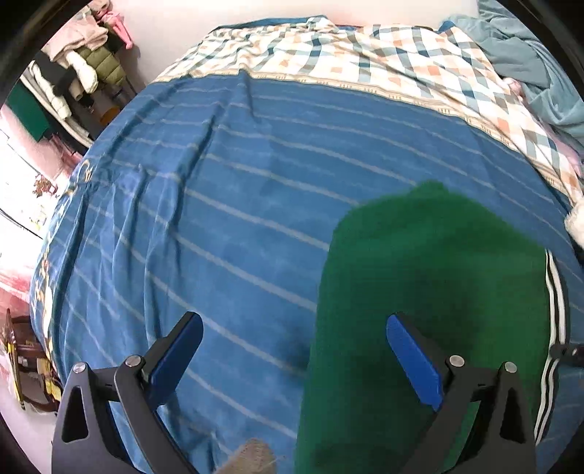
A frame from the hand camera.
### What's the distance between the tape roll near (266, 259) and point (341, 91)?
not in view

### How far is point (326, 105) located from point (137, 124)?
451 mm

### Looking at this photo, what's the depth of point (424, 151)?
280 mm

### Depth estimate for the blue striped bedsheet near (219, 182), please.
308 mm

